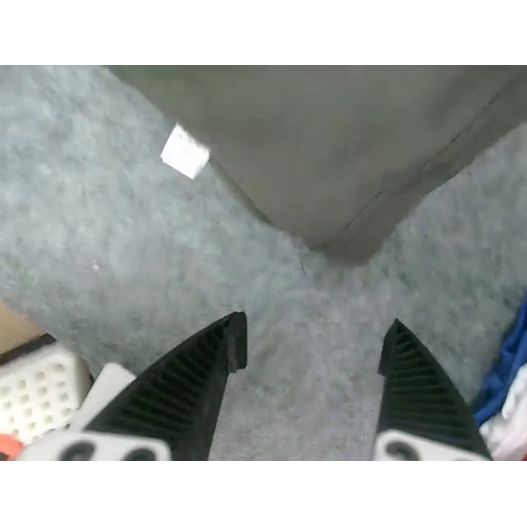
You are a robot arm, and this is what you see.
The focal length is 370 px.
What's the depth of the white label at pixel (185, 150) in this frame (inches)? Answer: 5.8
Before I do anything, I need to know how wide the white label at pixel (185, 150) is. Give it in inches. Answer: 0.7
